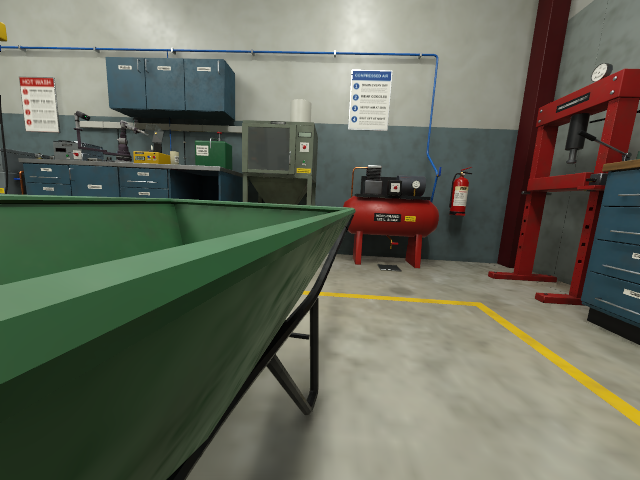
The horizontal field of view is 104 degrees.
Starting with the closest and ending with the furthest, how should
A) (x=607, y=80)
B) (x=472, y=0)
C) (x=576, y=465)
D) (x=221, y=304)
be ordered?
(x=221, y=304)
(x=576, y=465)
(x=607, y=80)
(x=472, y=0)

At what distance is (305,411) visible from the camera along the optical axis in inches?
27.13

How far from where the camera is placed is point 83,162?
2.382 meters

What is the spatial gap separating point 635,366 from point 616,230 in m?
0.666

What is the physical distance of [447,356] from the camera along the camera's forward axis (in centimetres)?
105.9

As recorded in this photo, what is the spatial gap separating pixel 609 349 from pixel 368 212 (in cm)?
174.5

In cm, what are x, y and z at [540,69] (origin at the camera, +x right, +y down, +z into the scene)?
(217.3, -168.0, 246.2)

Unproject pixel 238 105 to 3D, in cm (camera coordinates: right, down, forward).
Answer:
(-93.4, -154.1, 286.2)

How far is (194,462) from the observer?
0.290 meters

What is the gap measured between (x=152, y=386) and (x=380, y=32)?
3.507 meters

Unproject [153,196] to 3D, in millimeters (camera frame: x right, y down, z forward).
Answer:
(-1601, -418, 2403)

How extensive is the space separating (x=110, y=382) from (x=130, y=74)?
3638 mm

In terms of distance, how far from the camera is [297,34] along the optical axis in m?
2.717

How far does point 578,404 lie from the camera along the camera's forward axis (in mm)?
827

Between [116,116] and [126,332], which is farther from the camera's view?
[116,116]

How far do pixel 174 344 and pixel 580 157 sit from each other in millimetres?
3224

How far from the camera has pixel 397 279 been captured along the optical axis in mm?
2126

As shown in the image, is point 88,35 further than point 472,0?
Yes

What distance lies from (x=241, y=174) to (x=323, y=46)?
1.654m

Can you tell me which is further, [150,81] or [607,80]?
[150,81]

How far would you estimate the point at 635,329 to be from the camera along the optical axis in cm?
124.8

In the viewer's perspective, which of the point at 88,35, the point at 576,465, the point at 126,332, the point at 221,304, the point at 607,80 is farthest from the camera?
the point at 88,35

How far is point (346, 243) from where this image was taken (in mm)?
3022
